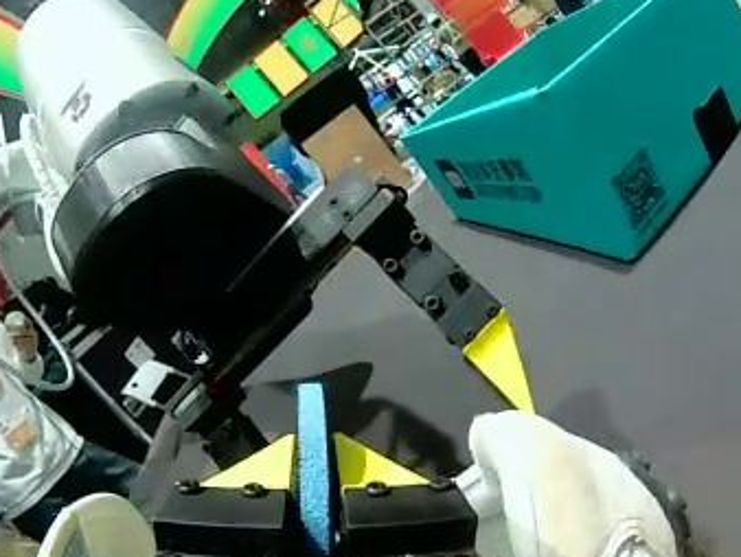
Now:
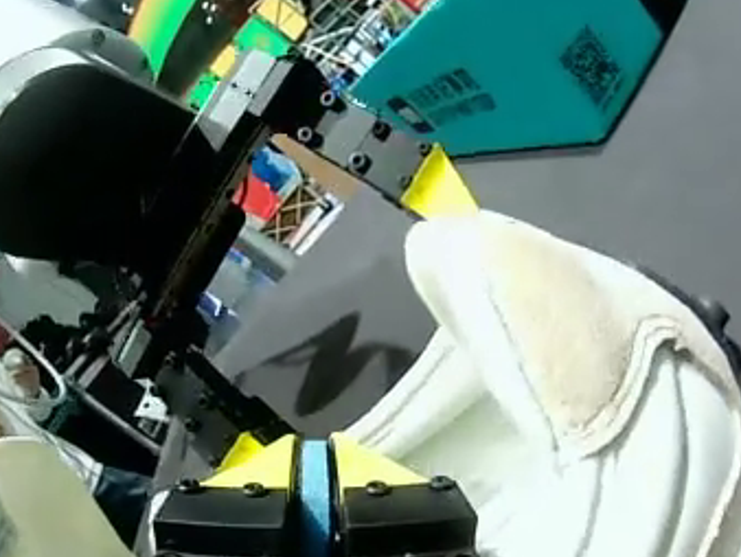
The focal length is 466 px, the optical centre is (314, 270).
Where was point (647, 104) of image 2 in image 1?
[681, 234]
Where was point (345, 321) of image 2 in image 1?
[356, 369]
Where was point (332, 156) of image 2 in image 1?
[410, 291]
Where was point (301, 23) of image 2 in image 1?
[355, 27]
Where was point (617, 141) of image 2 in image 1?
[647, 264]
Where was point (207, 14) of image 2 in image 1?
[261, 6]
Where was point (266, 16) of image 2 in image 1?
[320, 17]
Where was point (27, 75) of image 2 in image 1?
[148, 173]
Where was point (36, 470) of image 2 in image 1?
[114, 523]
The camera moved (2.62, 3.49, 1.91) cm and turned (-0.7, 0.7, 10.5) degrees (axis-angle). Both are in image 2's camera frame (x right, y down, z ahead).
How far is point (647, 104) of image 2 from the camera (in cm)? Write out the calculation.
Same point in image 1: (681, 234)
Lens distortion: too large to triangulate
Estimated depth ≈ 23.5 cm
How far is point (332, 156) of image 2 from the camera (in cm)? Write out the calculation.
Same point in image 1: (410, 291)
Lens distortion: small
Without the rotation = (410, 291) rotated by (0.7, -0.7, -10.5) degrees = (406, 268)
Parallax in y = 268 - 156 = 112 px
Pixels from centre = 268 - 270 = -2 px
Depth = (focal length × move down - pixels from centre × move ahead) / parallax = (466 × 3.49 - (-2) × 1.91) / 112 = (1626.34 - (-3.82)) / 112 = 1630.16 / 112 = 14.6 cm
